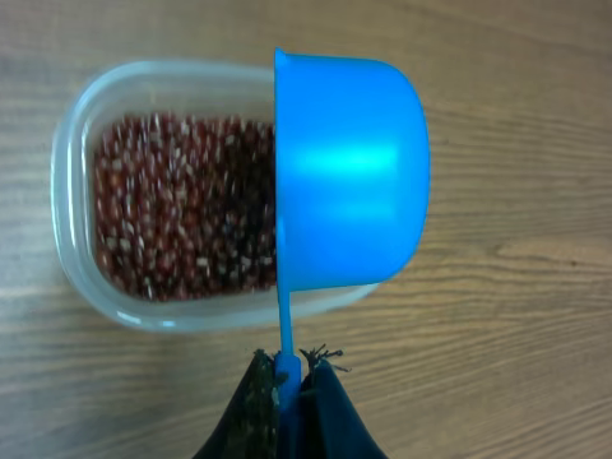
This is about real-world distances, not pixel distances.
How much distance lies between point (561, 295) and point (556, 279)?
0.054ft

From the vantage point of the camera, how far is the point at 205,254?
19.9 cm

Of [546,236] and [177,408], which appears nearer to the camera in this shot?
[177,408]

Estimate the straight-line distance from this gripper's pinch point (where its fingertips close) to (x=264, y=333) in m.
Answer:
0.17

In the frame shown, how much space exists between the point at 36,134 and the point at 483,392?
1.212ft

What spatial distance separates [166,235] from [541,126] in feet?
1.24

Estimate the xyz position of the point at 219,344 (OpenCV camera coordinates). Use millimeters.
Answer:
(-52, 70, 251)

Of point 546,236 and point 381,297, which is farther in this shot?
point 546,236

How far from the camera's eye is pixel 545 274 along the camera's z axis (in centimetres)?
39.1

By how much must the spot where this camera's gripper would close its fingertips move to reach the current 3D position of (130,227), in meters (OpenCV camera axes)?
(-0.079, -0.035, 0.093)

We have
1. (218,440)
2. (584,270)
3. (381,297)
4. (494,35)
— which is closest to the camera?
(218,440)

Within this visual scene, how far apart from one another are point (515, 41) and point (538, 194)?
15.0cm

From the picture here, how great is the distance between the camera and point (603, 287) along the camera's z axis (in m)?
0.43

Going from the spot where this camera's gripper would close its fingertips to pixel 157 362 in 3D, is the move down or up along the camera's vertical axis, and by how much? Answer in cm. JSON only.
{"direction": "down", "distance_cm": 4.1}

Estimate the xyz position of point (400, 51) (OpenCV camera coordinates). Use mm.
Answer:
(76, -143, 331)

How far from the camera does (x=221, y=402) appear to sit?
24.9 cm

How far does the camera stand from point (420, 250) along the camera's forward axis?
12.80 inches

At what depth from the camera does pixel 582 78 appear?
443 millimetres

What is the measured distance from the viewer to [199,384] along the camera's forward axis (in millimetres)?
244

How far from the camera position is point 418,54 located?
339 millimetres

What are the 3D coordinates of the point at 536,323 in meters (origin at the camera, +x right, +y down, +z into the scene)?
(0.212, 0.086, 0.381)

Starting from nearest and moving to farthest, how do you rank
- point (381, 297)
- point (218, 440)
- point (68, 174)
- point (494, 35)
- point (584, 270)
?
point (218, 440) → point (68, 174) → point (381, 297) → point (494, 35) → point (584, 270)

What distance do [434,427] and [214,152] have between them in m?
0.27

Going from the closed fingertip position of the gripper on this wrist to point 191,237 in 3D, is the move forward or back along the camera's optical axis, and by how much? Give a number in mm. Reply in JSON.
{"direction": "forward", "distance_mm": 103}

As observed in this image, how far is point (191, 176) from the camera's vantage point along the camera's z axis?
204mm

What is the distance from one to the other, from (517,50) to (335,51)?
209 millimetres
